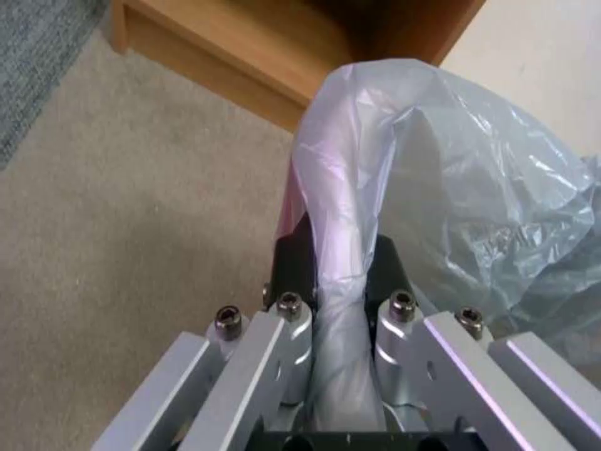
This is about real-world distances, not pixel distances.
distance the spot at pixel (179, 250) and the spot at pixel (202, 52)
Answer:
Approximately 217 mm
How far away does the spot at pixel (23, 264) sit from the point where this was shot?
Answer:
Approximately 288 mm
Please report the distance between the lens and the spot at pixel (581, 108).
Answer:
Approximately 835 mm
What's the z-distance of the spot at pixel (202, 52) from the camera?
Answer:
Approximately 430 mm
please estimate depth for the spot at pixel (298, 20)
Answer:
Approximately 524 mm
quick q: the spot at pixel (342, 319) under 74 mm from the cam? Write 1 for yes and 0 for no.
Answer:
0
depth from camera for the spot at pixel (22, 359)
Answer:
Approximately 262 mm
